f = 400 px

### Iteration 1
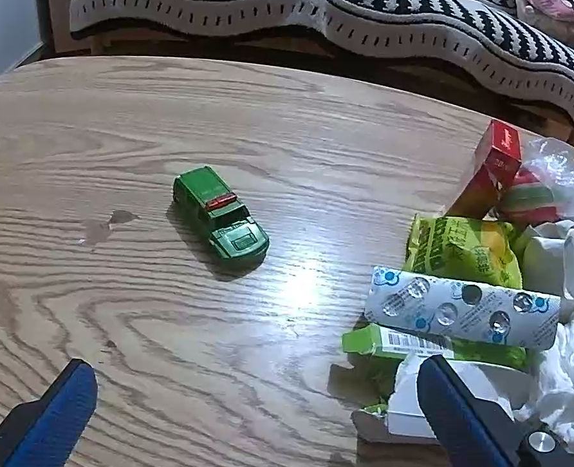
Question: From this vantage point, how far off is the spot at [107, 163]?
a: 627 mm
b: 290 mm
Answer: b

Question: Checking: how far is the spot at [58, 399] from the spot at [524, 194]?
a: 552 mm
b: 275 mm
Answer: b

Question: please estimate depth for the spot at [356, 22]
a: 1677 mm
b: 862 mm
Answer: b


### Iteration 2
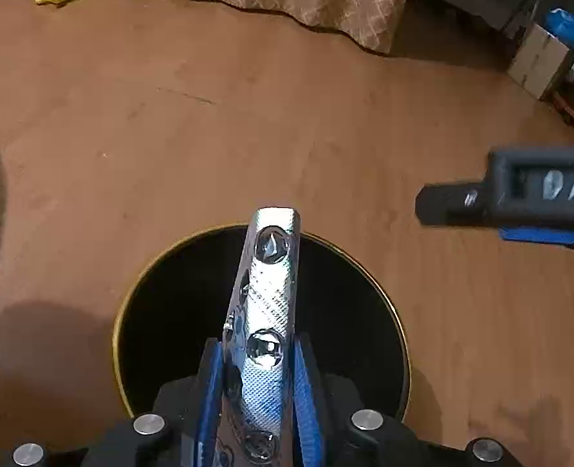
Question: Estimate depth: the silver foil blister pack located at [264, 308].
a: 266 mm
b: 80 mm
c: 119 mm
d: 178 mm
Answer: c

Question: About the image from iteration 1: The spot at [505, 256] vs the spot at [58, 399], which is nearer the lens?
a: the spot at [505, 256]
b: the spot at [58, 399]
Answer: b


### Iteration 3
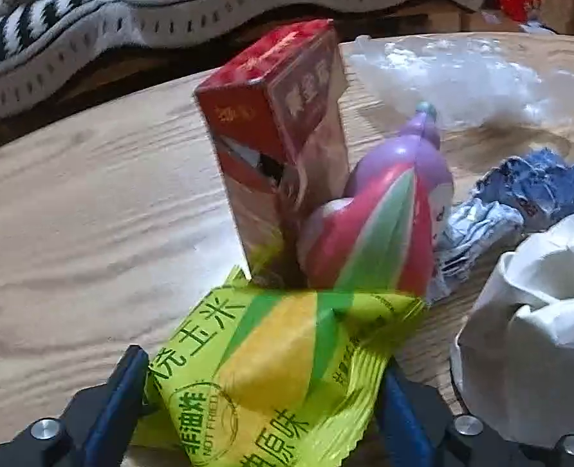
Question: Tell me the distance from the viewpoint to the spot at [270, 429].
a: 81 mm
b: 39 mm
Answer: a

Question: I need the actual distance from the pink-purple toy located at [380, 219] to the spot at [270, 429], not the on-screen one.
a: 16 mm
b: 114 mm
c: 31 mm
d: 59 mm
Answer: d


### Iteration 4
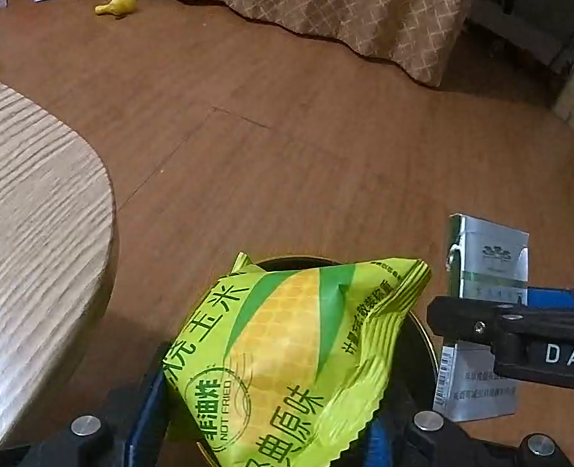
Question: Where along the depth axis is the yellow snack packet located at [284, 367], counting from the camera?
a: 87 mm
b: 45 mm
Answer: a

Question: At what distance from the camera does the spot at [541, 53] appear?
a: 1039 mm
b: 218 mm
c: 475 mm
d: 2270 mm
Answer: d

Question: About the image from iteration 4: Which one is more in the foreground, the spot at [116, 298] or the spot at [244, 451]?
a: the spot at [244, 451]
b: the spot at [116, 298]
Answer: a

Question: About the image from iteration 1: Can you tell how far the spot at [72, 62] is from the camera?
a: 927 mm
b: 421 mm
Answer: b

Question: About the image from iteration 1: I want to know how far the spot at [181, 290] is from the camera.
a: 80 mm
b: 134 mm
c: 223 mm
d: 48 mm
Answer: c

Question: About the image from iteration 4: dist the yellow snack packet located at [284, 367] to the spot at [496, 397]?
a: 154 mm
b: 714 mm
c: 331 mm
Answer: a

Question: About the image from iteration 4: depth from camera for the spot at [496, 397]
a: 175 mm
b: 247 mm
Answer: a

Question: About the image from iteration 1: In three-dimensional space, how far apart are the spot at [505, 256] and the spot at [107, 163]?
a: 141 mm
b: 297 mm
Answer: b

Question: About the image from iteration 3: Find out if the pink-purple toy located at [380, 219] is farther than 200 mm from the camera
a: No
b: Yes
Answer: a

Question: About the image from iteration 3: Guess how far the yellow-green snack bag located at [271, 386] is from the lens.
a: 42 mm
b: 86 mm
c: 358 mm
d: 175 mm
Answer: b

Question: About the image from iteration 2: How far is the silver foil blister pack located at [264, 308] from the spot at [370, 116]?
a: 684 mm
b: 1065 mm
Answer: b

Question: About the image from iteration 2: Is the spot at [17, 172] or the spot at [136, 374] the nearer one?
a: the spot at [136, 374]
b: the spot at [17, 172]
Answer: a

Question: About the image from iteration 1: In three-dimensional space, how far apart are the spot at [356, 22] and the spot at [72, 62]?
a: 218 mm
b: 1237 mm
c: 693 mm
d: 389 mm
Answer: c

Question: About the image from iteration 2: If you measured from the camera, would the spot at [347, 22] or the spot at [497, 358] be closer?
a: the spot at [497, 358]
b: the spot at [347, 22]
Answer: a

